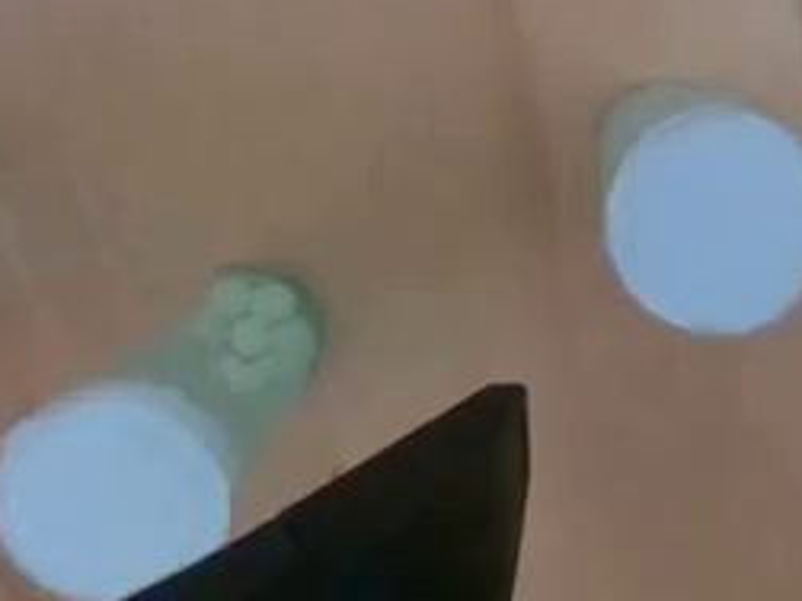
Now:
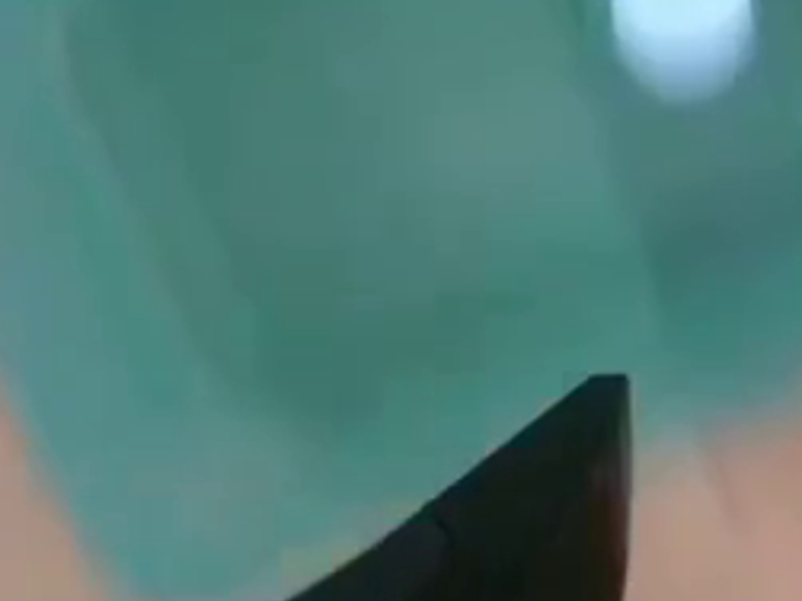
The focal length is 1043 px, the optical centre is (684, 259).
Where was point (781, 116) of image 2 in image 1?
out of view
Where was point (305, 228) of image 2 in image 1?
out of view
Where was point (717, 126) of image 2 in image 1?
out of view
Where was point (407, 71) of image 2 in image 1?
out of view
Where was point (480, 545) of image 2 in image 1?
on the gripper
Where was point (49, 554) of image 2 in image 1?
out of view
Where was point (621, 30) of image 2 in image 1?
out of view
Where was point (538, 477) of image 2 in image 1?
on the gripper
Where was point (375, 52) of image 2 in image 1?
out of view
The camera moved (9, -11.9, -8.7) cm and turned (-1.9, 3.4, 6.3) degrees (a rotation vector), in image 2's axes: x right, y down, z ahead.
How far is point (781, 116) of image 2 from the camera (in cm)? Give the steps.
In image 1: out of view, so can't triangulate
Estimated depth ≈ 25.6 cm
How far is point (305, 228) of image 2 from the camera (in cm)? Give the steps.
In image 1: out of view, so can't triangulate
Estimated depth ≈ 23.7 cm
